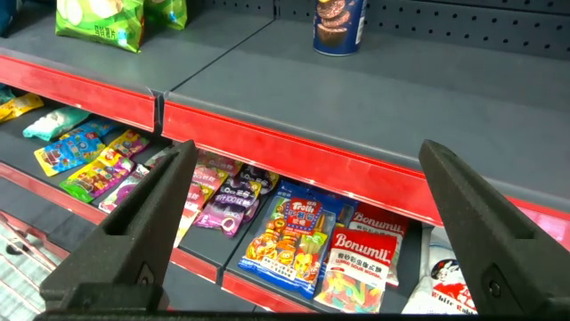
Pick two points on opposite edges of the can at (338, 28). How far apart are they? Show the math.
True size ≈ 6.4 cm
Edge pixels: (313, 28), (362, 28)
Apparent size = 362 − 313 = 49 px
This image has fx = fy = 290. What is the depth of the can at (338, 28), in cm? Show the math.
Distance from the camera = focal length × true size ÷ apparent size = 290 × 6.4 ÷ 49 = 37.9 cm
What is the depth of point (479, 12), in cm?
40.2
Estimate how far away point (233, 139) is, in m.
0.287
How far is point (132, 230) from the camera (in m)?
0.080
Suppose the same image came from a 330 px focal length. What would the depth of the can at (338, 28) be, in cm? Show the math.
Distance from the camera = focal length × true size ÷ apparent size = 330 × 6.4 ÷ 49 = 43.1 cm
